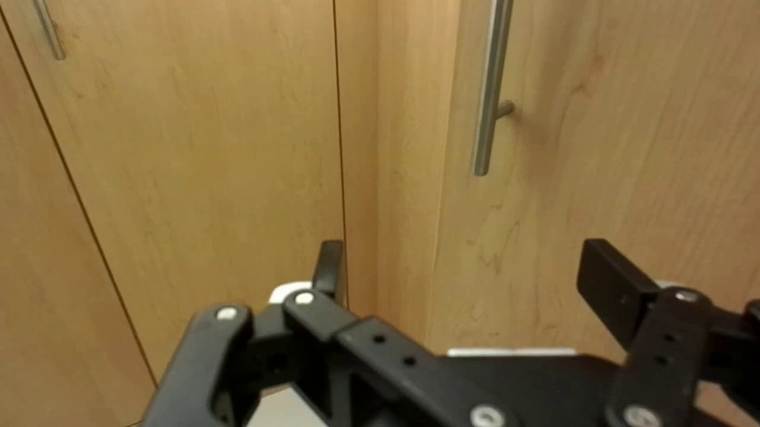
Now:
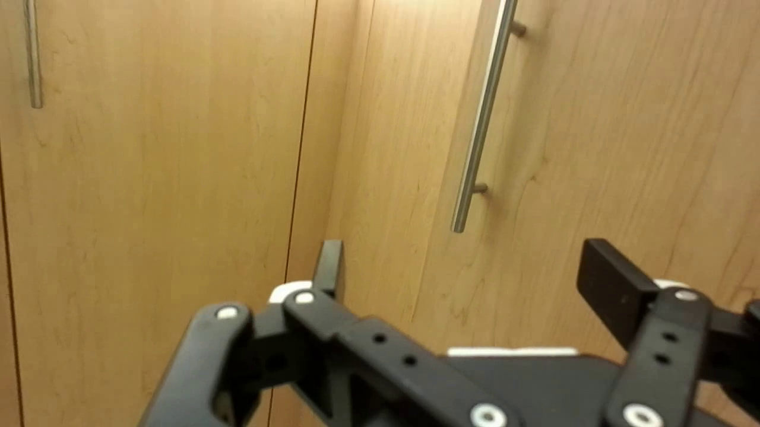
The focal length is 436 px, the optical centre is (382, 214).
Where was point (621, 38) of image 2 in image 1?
out of view
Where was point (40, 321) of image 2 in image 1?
[127, 258]
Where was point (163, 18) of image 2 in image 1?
out of view
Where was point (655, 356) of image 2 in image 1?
on the gripper
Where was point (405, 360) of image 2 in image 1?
on the gripper
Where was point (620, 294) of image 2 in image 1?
on the gripper
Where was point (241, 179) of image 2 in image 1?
[279, 101]
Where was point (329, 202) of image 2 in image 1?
[375, 111]
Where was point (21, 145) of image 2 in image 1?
[59, 99]
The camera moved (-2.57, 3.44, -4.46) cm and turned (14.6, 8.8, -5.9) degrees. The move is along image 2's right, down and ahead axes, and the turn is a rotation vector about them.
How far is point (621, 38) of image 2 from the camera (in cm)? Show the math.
In image 1: out of view, so can't triangulate
Depth by eye ≈ 38.7 cm
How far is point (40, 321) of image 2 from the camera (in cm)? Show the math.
In image 1: (127, 258)
Lens distortion: small
Corrected for the turn = (127, 258) rotated by (-14.6, -8.8, 5.9) degrees = (-2, 352)
Parallax in x = -2 - 40 = -42 px
Pixels from centre = -2 - 382 = -384 px
Depth = (focal length * move right - pixels from centre * move ahead) / parallax = (436 * (-2.57) - (-384) * (-4.46)) / (-42) = (-1120.52 - 1712.64) / (-42) = -2833.16 / (-42) = 67.5 cm
